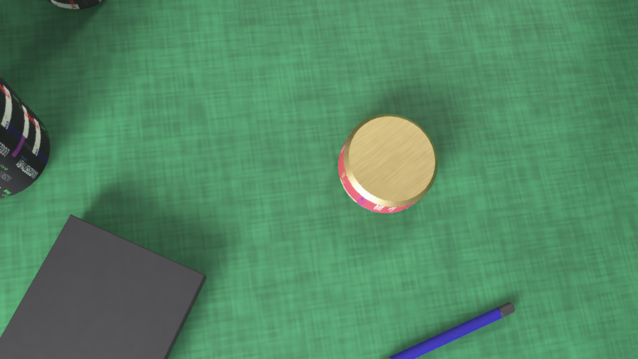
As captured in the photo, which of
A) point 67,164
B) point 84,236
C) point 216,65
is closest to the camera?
point 84,236

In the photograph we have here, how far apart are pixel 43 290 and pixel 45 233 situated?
57 mm

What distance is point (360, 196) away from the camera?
0.513 m

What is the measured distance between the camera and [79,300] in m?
0.461

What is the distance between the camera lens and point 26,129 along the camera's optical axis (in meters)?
0.450

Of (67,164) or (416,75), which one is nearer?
(67,164)

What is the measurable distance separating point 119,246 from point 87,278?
0.034 m

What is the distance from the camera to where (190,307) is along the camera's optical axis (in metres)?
0.478

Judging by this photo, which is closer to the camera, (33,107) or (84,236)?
(84,236)

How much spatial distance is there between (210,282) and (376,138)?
0.188 metres

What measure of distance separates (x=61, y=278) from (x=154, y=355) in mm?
94

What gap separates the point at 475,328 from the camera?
0.516 meters

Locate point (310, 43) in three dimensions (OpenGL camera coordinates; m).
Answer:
(-0.009, 0.130, -0.572)

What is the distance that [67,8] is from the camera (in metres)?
0.541

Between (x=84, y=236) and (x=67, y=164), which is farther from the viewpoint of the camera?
(x=67, y=164)

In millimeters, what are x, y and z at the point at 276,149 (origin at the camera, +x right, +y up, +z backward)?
(-38, 27, -541)

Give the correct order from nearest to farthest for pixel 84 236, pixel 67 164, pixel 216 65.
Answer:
pixel 84 236
pixel 67 164
pixel 216 65

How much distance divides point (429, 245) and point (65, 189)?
321 mm

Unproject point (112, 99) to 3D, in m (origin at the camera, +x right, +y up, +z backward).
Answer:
(-0.184, 0.072, -0.532)

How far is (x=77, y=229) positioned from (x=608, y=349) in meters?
0.472

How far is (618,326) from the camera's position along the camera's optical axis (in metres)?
0.544

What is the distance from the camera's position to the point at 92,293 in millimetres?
463

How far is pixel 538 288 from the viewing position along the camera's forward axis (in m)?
0.542
